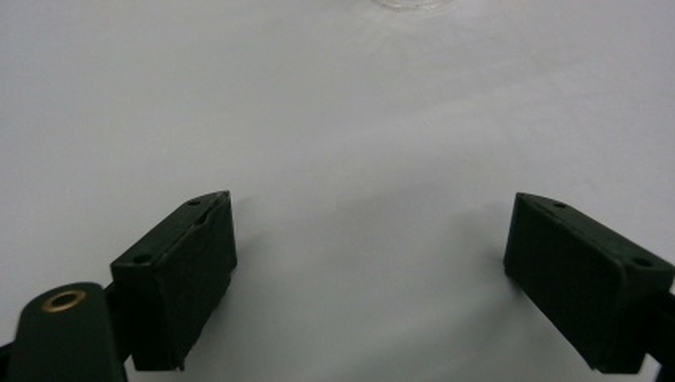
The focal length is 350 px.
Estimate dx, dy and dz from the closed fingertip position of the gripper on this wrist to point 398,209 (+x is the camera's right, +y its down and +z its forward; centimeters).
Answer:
(1.1, -0.1, 0.2)

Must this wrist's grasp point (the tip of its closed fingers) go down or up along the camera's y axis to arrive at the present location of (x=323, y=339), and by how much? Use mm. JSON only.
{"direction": "down", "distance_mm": 34}

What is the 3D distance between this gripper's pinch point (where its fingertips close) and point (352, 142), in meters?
0.03

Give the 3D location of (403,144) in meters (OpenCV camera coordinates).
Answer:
(0.024, -0.018, 0.128)

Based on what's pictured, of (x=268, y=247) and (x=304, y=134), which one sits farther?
(x=304, y=134)

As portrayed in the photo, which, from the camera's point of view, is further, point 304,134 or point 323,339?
point 304,134

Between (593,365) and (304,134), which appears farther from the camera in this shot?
(304,134)

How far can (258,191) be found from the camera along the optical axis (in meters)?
0.12

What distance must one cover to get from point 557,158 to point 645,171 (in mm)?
29

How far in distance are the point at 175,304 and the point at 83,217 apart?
0.245 feet

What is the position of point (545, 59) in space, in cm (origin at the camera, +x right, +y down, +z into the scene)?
(8.9, -5.7, 14.7)

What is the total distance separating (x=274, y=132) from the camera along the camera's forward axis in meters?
0.13

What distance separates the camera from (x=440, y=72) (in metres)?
0.14

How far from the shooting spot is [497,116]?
133mm

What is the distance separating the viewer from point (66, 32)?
0.16 m

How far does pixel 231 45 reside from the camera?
0.15 m

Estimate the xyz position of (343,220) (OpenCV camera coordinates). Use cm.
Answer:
(0.2, 1.0, 11.4)

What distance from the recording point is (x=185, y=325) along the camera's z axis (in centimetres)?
6.9

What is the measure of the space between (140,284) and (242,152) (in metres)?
0.07

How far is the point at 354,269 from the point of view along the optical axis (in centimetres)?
10.6

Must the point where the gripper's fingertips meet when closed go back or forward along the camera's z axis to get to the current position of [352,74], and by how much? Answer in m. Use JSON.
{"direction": "forward", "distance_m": 0.032}

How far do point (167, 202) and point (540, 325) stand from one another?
4.80 inches

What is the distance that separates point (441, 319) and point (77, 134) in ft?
0.48

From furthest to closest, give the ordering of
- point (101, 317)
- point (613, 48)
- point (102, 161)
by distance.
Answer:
point (613, 48), point (102, 161), point (101, 317)

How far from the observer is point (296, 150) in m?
0.13

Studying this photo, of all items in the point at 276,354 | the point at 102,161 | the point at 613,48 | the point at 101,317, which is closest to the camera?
the point at 101,317

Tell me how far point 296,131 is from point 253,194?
30mm
